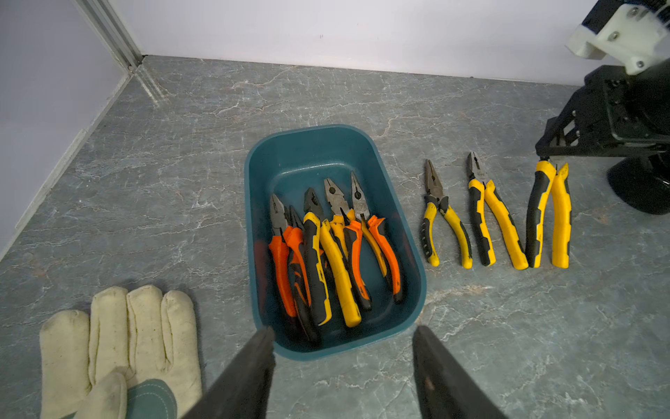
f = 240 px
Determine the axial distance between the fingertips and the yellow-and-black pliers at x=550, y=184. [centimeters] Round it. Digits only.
20
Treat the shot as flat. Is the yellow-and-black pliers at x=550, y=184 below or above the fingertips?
Above
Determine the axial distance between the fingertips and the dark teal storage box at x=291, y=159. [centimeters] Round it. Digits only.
27
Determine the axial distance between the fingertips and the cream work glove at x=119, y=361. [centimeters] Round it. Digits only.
8
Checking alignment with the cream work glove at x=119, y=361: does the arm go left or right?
left
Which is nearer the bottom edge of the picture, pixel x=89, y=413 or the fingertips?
Pixel x=89, y=413
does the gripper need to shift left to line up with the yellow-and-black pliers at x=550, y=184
No
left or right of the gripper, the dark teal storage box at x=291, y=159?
left
